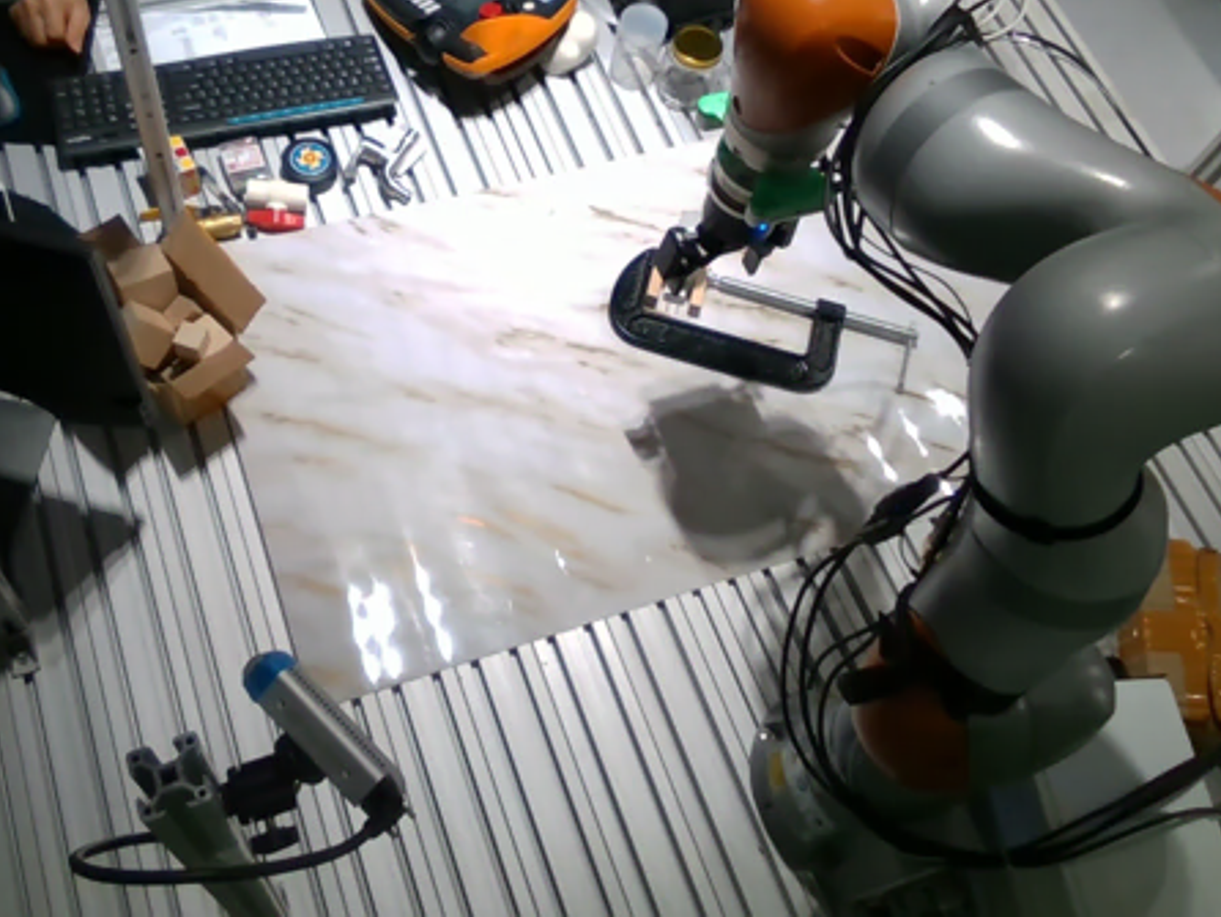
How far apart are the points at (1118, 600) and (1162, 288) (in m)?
0.243
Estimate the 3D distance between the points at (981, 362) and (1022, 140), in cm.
16.9
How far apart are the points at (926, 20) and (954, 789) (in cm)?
60.6
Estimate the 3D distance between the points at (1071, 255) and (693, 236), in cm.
53.3
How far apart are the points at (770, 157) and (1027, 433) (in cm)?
43.2
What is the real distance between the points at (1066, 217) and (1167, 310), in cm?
13.5
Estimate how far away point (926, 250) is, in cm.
86.8
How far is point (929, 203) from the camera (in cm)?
84.0
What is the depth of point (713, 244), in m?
1.251
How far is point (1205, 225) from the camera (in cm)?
72.9
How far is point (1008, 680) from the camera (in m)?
0.892
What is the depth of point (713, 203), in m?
1.202
